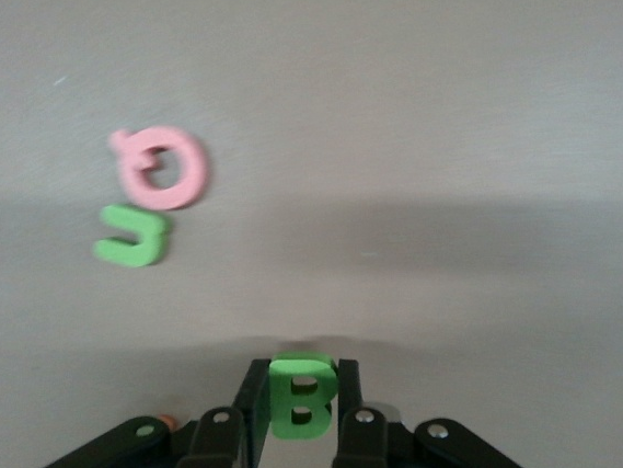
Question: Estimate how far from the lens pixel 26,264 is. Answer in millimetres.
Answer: 184

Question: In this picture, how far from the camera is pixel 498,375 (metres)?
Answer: 0.186

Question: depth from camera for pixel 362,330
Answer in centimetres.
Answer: 18.5

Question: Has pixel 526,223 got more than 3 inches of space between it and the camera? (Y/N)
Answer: Y

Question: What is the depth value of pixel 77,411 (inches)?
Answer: 7.5

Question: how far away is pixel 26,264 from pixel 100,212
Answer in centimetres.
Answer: 3.9

